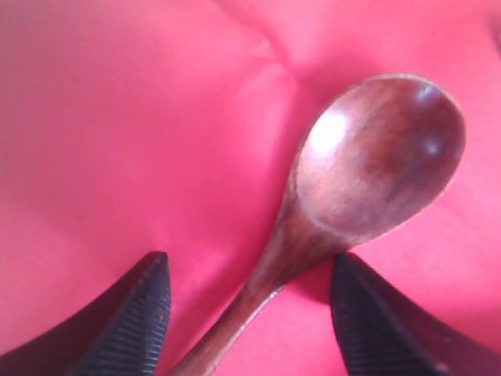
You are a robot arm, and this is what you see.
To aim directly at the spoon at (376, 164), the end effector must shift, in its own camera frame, up.
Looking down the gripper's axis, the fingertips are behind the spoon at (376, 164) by 0.8cm.
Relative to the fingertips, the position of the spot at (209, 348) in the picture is lower.
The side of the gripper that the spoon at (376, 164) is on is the right.
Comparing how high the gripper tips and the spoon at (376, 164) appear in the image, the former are lower.
